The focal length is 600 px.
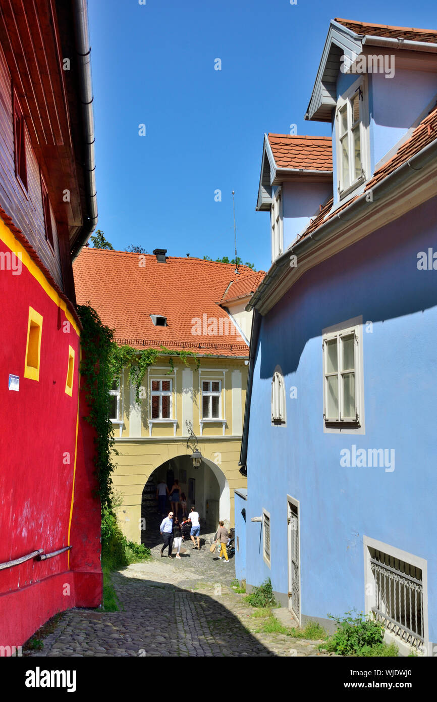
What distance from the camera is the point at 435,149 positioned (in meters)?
4.93

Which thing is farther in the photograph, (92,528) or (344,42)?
(92,528)

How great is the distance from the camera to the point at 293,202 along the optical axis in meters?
10.6

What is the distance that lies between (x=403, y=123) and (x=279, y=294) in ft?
13.4

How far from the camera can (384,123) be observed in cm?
713

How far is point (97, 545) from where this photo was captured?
10.3m

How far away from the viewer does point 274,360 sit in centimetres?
1182

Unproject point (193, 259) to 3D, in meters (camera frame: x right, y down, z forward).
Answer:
(-1.15, -4.21, 27.70)

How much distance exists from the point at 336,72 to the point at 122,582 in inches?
515

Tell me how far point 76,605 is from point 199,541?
11623mm

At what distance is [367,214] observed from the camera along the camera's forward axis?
6414 millimetres

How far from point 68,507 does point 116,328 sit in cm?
1268

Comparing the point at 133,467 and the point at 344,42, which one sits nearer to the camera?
the point at 344,42

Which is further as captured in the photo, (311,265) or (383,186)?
(311,265)

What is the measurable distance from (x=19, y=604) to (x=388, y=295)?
190 inches

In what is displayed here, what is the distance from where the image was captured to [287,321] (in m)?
10.4

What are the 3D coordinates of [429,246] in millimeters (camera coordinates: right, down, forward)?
(1954, -964, 5547)

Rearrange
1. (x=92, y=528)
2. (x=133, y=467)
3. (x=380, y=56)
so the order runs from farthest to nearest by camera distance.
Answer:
1. (x=133, y=467)
2. (x=92, y=528)
3. (x=380, y=56)

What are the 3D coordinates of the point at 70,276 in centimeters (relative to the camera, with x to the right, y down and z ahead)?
(-281, -142, 1141)

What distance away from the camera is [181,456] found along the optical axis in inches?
1098

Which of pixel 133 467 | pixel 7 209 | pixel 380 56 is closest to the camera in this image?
pixel 7 209

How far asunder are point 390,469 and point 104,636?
13.8 ft

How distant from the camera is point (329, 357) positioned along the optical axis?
8078 millimetres
